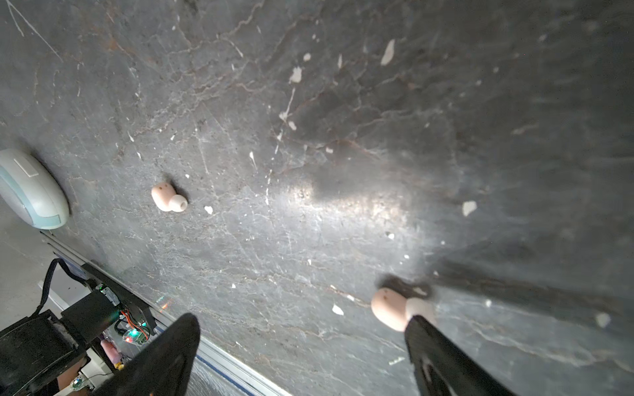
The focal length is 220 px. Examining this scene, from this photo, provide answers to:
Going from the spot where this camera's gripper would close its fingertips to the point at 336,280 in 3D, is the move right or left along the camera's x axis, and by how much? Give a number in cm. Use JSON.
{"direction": "right", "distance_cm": 2.1}

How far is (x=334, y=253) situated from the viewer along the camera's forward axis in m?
0.13

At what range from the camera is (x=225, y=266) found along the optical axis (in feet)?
0.62

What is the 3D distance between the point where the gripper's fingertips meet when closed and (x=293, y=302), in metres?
0.07

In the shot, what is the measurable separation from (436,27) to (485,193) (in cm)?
5.6

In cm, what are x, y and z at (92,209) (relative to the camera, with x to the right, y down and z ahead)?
(-27.2, 1.3, 28.6)

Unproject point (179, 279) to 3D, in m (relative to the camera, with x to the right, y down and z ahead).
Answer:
(-0.137, 0.083, 0.246)

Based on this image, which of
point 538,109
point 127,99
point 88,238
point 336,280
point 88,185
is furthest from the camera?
point 88,238

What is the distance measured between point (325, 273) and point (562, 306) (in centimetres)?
10.1

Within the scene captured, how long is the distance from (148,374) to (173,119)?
0.13 metres

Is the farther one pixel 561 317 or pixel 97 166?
pixel 97 166

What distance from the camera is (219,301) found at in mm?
221

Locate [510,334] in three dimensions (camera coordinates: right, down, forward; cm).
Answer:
(9.3, 5.7, 9.9)

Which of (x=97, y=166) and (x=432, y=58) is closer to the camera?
(x=432, y=58)

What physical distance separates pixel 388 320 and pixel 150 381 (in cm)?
10.1

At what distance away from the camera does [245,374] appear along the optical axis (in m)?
0.27

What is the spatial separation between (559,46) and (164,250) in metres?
0.29

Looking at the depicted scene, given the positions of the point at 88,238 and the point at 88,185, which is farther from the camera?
the point at 88,238

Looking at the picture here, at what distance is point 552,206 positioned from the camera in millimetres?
74

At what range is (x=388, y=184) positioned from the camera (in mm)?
97

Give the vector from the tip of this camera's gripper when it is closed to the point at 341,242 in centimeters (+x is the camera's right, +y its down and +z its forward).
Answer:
(2.1, -2.8, 2.7)

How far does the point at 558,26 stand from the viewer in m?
0.06

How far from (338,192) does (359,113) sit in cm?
3.6

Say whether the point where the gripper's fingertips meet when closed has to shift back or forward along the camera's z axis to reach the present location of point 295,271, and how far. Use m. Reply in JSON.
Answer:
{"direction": "forward", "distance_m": 0.055}

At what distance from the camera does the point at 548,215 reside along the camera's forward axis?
0.08 m

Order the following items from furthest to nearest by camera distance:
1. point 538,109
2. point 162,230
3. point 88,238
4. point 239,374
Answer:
point 88,238 → point 239,374 → point 162,230 → point 538,109

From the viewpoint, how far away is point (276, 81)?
10.1 centimetres
